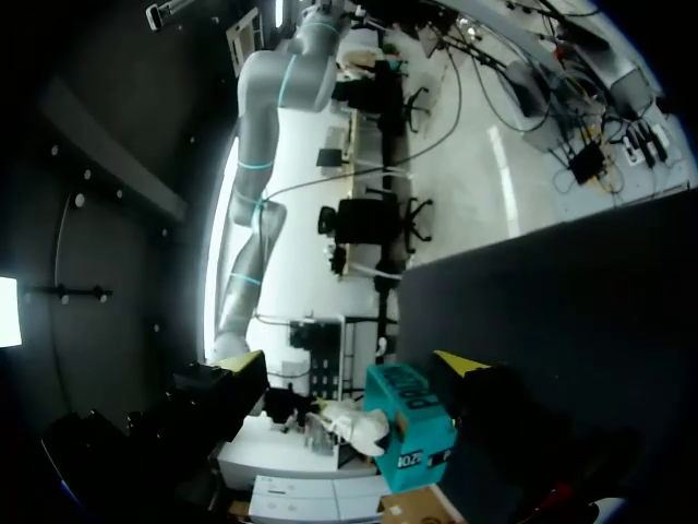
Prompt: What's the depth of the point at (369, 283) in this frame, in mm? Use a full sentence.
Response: Along the camera's viewing axis, the point at (369, 283) is 3295 mm out.

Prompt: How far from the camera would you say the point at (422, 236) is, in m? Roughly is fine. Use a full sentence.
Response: The camera is separated from the point at (422, 236) by 2.38 m.

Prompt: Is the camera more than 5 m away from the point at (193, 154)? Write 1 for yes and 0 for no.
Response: 0

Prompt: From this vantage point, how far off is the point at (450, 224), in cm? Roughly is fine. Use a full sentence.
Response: The distance from the camera to the point at (450, 224) is 184 cm.

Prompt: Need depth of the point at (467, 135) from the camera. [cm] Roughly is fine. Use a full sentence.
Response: From the lens, the point at (467, 135) is about 151 cm away.

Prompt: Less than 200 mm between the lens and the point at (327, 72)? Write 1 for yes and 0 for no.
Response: 0

